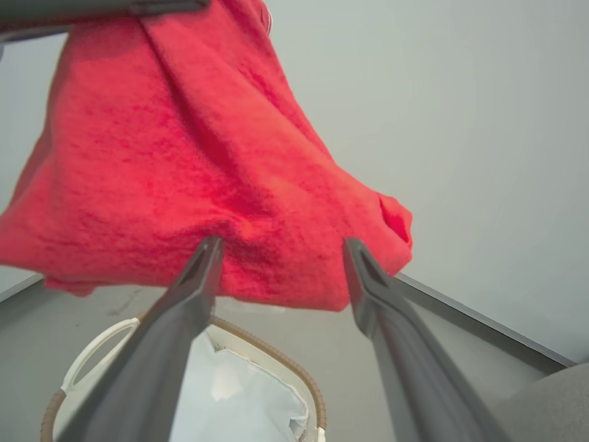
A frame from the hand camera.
The scene depth at the surface at <209, 214> is eleven centimetres.
A straight line from the basket seen at <316, 396> to the surface at <206, 116> would be thirty-eight centimetres long.
The distance between the camera and the basket seen at <316, 396> comes out to thirty-eight centimetres.
The distance of the surface at <479, 214> from the surface at <209, 214> is about fifty-six centimetres.
In terms of distance to the camera, between the surface at <171, 152> and the surface at <406, 188> the larger belongs to the surface at <406, 188>.
